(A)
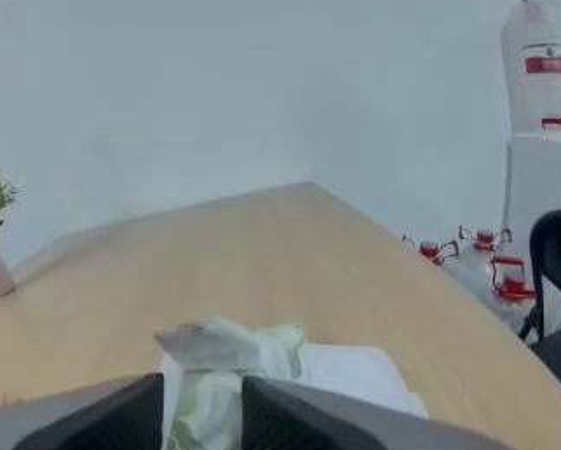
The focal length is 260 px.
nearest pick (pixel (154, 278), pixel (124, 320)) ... pixel (124, 320)
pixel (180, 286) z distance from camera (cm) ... 34.2
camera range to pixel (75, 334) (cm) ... 24.7
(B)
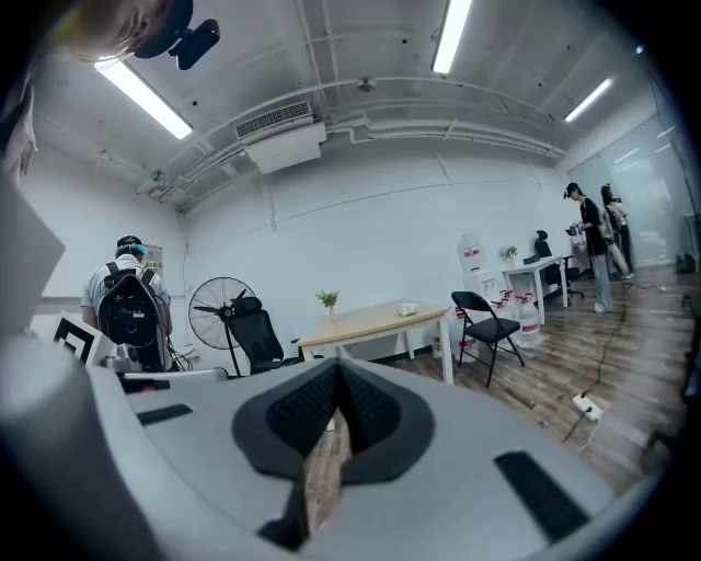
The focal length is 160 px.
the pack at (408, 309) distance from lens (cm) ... 104.0
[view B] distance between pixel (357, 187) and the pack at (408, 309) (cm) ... 175.1
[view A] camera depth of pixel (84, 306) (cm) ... 31.1
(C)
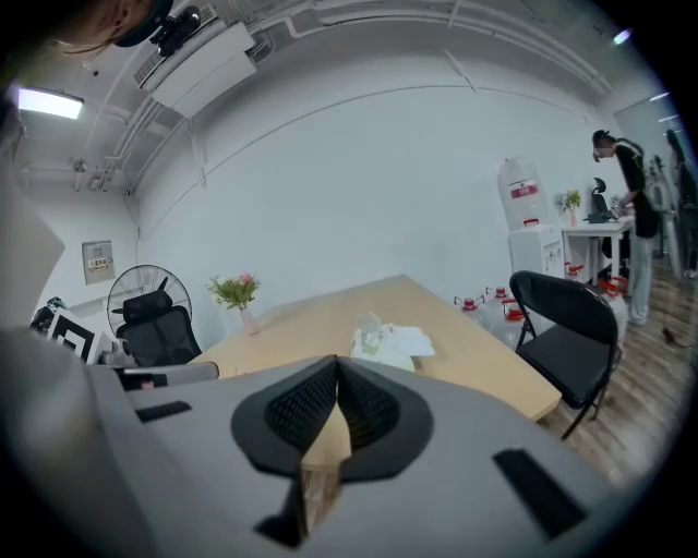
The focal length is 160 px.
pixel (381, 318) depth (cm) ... 50.7
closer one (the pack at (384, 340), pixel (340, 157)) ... pack at (384, 340)
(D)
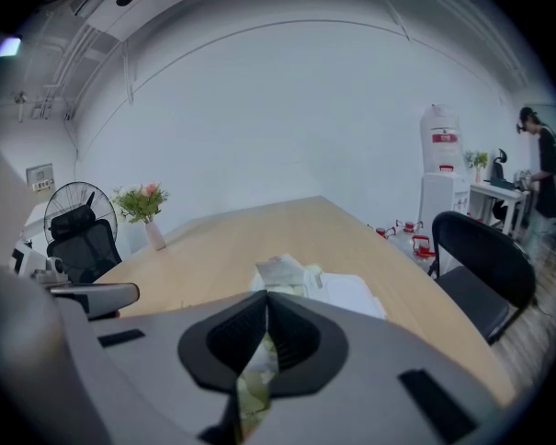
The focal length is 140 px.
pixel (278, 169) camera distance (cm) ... 82.8
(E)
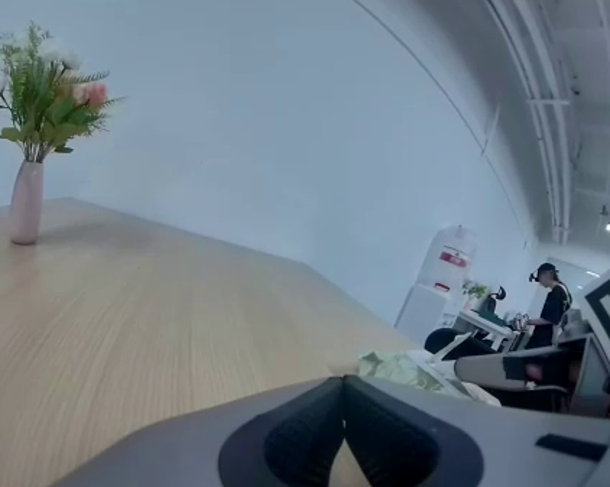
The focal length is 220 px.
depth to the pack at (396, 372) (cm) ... 19.1
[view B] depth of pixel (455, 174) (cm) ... 193.6
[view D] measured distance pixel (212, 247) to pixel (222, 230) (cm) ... 16.0
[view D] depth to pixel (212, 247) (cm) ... 42.0
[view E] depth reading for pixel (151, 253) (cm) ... 42.7
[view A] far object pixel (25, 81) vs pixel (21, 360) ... pixel (25, 81)
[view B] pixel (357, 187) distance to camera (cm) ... 204.2
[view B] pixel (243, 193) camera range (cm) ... 216.3
